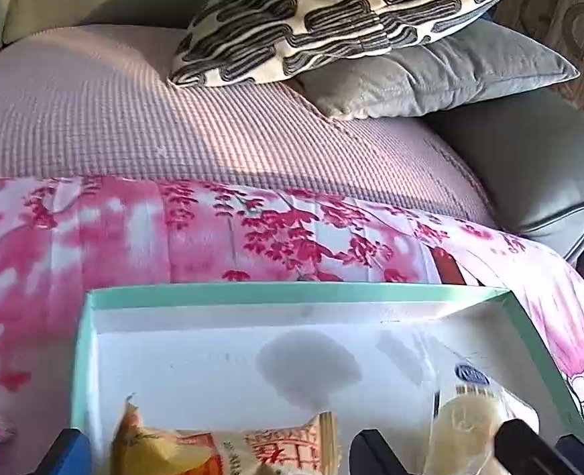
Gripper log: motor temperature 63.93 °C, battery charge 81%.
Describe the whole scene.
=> A white box or tray with a green rim sits on a pink and white floral cloth, with an orange-brown packet and a clear, pale package inside it. Dark gripper parts show along the bottom edge. Behind it is a sofa with a ribbed cover, a black and cream patterned cushion and plain grey cushions.
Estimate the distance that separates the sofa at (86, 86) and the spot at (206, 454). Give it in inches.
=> 15.5
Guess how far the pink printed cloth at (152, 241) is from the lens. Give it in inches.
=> 9.5
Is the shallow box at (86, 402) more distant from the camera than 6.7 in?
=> No.
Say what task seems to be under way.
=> The gripper seems to be picking up or placing packaged items in the green-rimmed box.
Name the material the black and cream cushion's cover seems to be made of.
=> Woven fabric
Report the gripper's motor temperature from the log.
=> The gripper's motor temperature is 63.93 °C.
